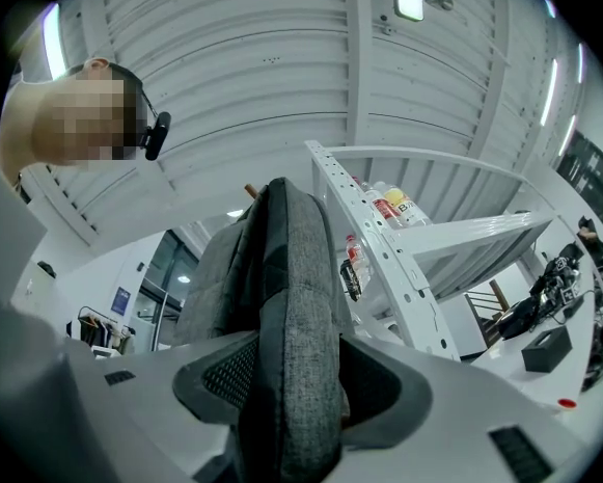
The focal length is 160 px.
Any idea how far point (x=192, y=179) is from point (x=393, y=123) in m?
Somewhere around 2.1m.
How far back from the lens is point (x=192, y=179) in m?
Around 1.4m.
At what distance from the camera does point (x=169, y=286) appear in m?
Somewhere near 3.3m.
